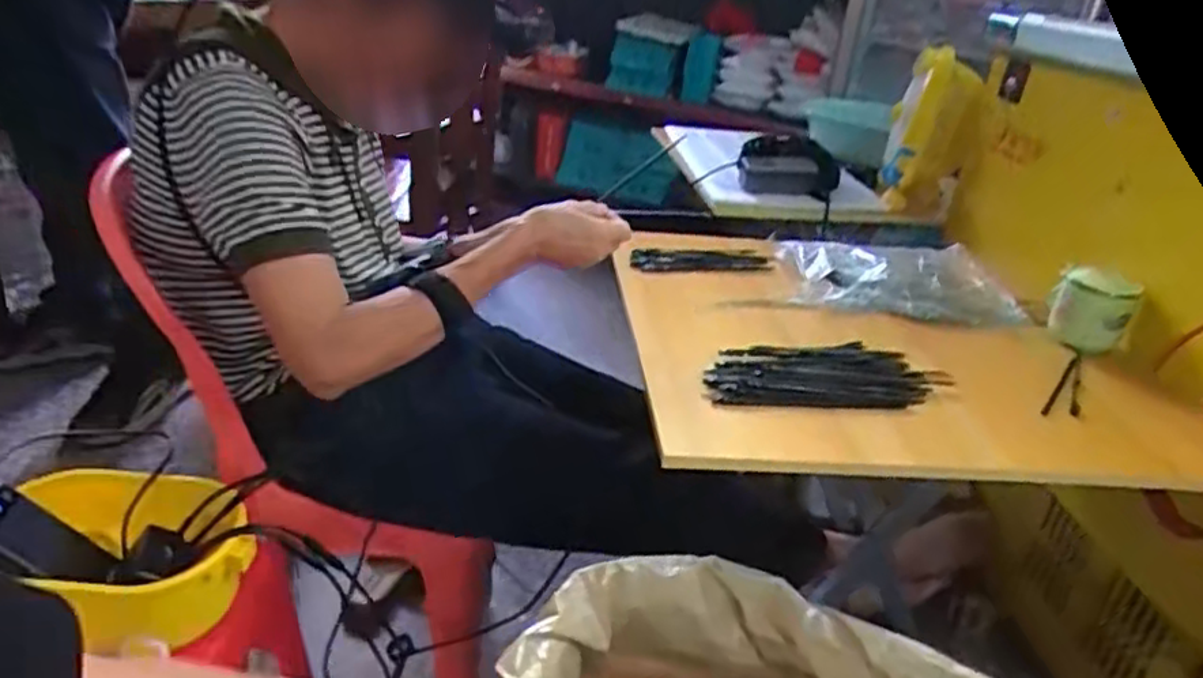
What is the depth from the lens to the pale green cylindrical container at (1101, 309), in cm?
109.2
